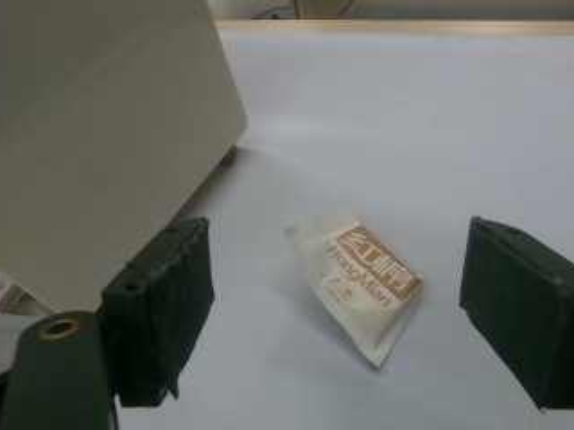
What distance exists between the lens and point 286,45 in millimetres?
363

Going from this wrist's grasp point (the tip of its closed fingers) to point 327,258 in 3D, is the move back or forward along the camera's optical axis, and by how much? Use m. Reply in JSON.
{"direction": "forward", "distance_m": 0.067}

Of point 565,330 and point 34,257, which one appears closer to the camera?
point 565,330

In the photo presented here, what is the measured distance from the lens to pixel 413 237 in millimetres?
196

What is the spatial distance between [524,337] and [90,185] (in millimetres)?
164

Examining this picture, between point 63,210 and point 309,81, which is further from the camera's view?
point 309,81

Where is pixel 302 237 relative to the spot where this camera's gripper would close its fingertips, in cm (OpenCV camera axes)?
(-0.6, 0.4, 6.5)

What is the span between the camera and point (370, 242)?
0.184 metres

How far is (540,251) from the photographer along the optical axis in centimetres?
7.6

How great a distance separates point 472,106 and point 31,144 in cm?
24.6

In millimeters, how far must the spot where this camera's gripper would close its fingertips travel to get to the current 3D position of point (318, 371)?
78

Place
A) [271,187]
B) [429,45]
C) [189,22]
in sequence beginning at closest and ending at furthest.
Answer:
[189,22]
[271,187]
[429,45]

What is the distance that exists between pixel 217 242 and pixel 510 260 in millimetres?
166

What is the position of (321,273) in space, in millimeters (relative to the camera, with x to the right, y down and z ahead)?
(16, 26, 174)

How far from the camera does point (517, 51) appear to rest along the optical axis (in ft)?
0.936

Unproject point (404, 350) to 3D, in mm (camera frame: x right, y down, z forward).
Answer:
(49, 57, 161)

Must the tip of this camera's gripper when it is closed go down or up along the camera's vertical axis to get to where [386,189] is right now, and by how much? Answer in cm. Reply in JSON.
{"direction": "up", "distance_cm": 2.1}

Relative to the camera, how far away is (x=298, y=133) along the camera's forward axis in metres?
0.271

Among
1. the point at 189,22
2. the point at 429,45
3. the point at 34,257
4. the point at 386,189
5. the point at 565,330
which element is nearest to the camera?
the point at 565,330

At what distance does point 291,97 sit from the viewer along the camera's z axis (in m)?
0.302

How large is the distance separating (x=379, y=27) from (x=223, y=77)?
0.200 meters

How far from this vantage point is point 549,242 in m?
0.179

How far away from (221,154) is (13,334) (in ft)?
0.446

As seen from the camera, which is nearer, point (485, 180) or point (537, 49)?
point (485, 180)

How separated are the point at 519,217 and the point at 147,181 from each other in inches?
7.32

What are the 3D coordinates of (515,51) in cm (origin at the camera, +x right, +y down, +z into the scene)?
(17.3, -12.4, 28.6)

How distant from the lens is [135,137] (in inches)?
7.16
